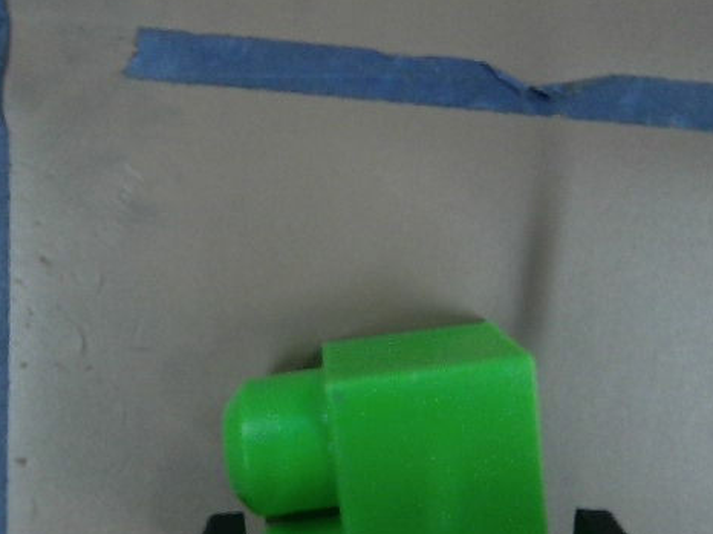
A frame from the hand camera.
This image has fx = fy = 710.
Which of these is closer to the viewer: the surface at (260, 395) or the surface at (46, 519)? surface at (260, 395)
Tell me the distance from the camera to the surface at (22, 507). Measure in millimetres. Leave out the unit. 156
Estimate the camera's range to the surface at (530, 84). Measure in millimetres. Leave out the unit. 151
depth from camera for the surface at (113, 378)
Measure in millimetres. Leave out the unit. 153
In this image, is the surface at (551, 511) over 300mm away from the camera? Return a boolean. false
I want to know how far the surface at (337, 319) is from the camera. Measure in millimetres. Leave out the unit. 155
